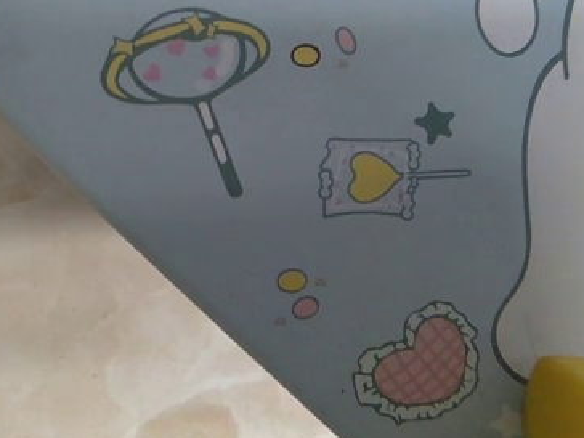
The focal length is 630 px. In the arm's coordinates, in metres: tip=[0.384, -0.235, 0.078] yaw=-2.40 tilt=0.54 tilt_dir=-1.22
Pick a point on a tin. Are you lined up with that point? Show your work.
Tin: at (374, 121)
Where the gripper would land: (148, 304)
Error right in the image ≈ 0.022 m
Error up in the image ≈ 0.040 m
Image right, in the arm's axes = (cos(yaw), sin(yaw)) = (cos(-2.40), sin(-2.40)) = (-0.737, -0.675)
Image up, in the arm's axes = (-sin(yaw), cos(yaw)) = (0.675, -0.737)
Move = error right × image right + error up × image up = 0.022 × (-0.737, -0.675) + 0.040 × (0.675, -0.737) = (0.011, -0.044) m
New position = tip + move = (0.384, -0.235) + (0.011, -0.044) = (0.395, -0.279) m
Distance to move = √(0.011² + (-0.044)²) = 0.045 m
Lined up (within 0.02 m)? 0.045 ≥ 0.02, so no
